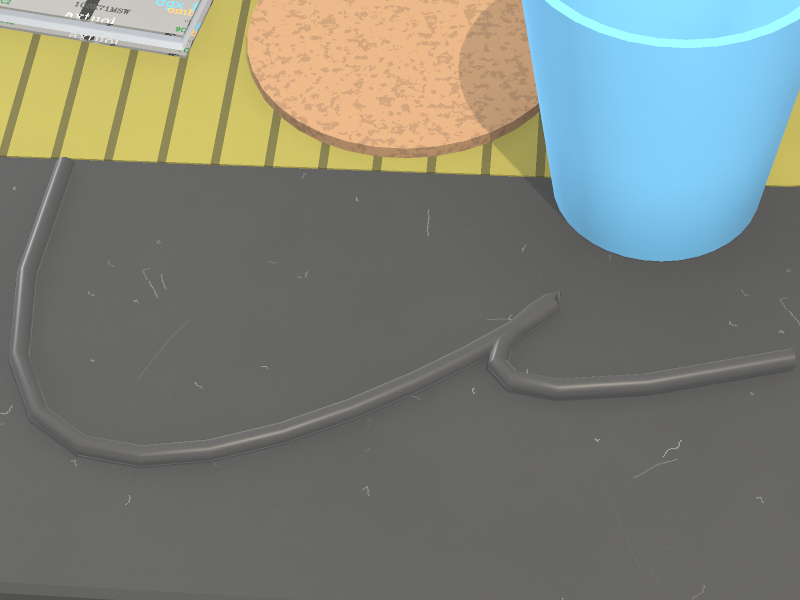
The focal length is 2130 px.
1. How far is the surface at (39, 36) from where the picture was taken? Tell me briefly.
About 670 millimetres.
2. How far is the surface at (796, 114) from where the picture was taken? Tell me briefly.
About 637 millimetres.
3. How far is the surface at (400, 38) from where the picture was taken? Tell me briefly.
About 658 millimetres.
